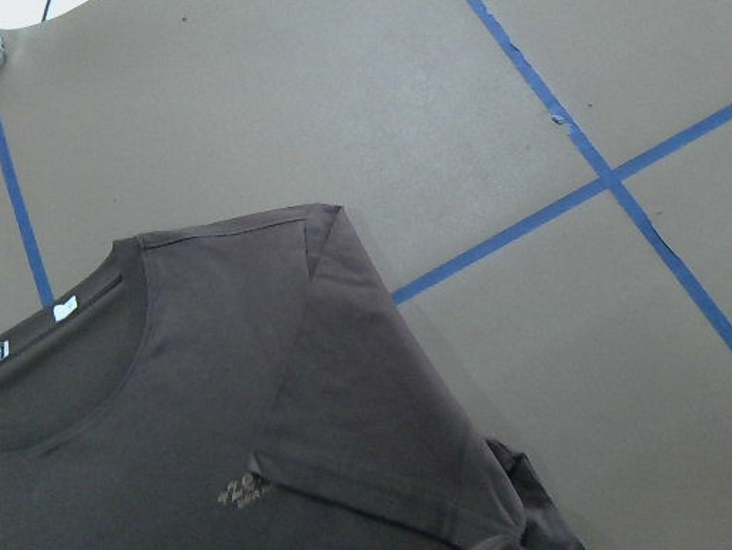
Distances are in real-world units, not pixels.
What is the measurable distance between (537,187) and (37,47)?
0.465m

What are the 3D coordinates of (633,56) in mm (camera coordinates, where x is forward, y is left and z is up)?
(472, -195, 160)

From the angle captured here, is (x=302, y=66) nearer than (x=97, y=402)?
No

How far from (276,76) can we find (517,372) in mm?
306

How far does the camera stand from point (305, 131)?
512 mm

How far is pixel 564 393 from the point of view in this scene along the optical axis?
15.67 inches

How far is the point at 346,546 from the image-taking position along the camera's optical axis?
0.393 m

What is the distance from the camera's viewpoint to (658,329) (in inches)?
15.71

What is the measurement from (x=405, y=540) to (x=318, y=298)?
0.167 m

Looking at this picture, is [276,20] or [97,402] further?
[276,20]

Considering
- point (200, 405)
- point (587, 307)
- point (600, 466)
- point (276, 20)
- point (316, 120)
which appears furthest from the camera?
point (276, 20)

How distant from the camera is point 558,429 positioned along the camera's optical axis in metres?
0.391

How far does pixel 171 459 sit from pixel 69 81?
348 mm

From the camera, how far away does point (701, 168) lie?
0.430m

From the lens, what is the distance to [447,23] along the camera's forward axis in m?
0.520

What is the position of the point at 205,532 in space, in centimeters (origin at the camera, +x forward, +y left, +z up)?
(41.5, 10.0, -16.1)

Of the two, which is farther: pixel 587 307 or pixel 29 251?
pixel 29 251

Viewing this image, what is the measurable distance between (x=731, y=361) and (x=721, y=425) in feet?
0.129

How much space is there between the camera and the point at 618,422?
38.5cm

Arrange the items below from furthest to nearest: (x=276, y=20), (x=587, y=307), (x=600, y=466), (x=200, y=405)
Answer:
(x=276, y=20) → (x=200, y=405) → (x=587, y=307) → (x=600, y=466)

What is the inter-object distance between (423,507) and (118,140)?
0.377 m

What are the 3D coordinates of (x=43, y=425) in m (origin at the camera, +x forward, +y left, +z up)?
(0.467, 0.223, -0.104)

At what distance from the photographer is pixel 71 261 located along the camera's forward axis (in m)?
0.515
